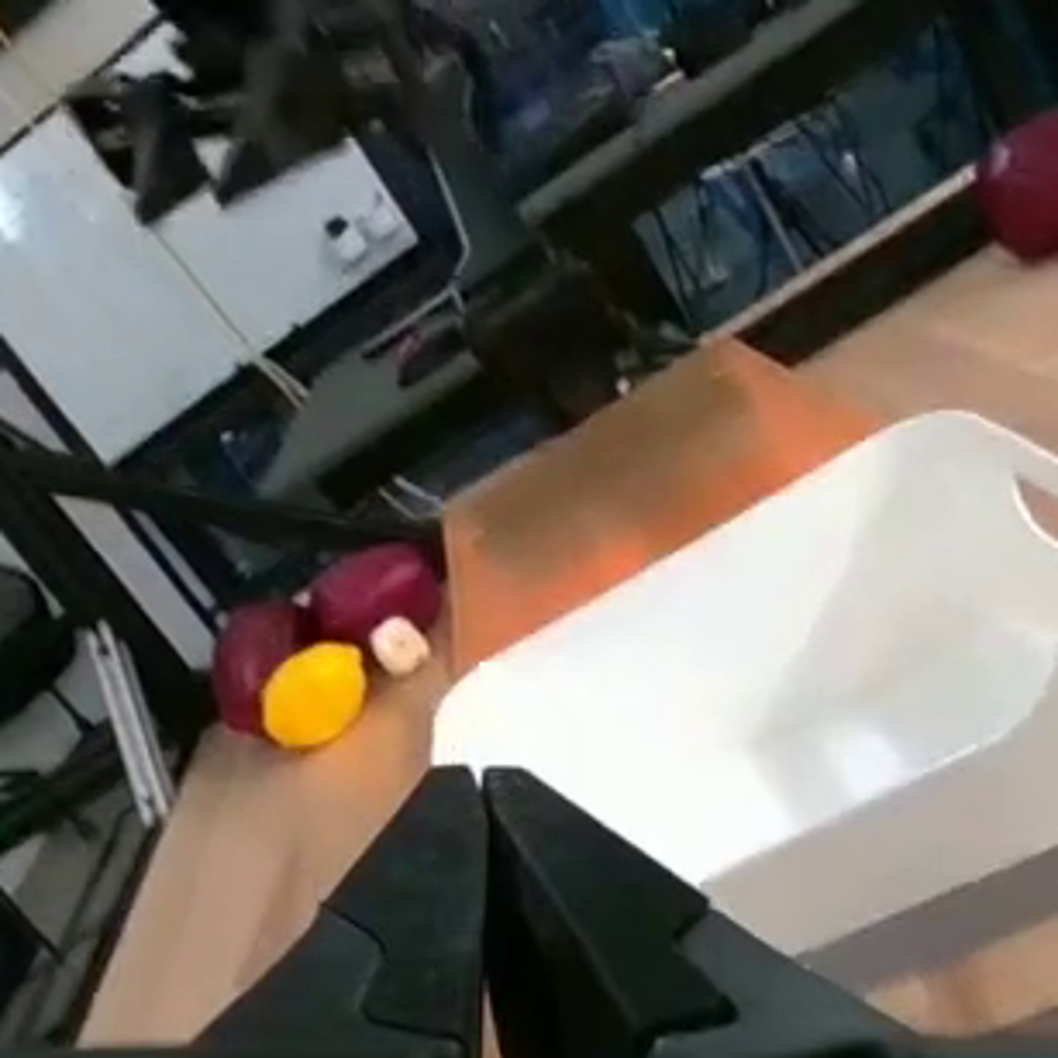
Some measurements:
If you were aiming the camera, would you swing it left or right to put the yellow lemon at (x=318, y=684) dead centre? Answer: left
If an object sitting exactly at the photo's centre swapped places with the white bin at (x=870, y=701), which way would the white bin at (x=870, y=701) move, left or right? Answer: left
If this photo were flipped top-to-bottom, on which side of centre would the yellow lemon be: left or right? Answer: left
